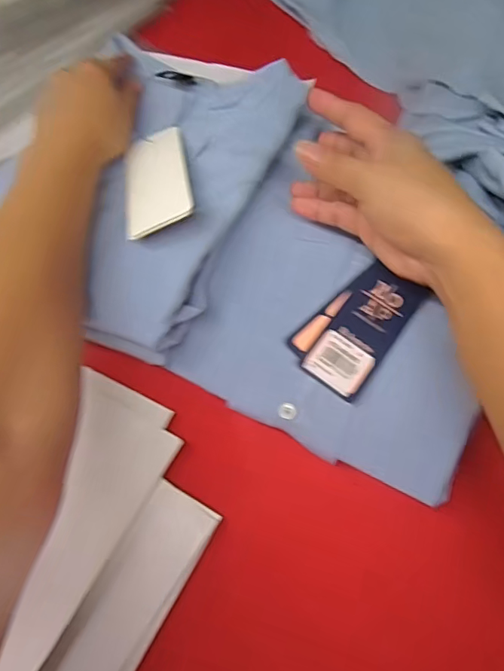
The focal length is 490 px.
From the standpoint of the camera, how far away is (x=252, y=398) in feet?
1.060

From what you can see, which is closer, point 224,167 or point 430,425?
point 430,425

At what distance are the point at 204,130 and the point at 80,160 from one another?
11.0 cm

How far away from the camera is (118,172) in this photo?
372 mm

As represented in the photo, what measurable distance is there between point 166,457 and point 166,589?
0.247ft

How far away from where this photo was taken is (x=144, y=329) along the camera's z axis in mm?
311

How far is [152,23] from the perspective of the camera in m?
0.491

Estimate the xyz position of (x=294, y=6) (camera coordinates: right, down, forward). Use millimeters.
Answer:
(44, -335, 487)

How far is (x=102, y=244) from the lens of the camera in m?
0.339

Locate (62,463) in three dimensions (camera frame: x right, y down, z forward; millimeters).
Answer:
(-89, 60, 240)

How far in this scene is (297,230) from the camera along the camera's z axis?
1.172ft

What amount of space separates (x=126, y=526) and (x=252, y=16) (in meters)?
0.482

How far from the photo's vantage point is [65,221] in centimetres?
30.0

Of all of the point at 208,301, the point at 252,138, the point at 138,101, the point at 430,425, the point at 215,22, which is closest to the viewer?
the point at 430,425

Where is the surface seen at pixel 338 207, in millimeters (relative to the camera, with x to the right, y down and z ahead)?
(58, -86, 324)

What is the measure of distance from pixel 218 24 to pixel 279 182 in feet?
0.783

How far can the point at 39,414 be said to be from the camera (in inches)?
8.88

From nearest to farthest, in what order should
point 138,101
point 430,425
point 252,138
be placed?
point 430,425 < point 252,138 < point 138,101

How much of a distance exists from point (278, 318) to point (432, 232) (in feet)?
0.391

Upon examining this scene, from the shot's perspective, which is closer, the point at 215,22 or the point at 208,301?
the point at 208,301

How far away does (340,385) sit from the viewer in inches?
12.20

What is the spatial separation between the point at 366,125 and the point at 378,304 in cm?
11.4

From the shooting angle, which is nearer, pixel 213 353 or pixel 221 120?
pixel 213 353
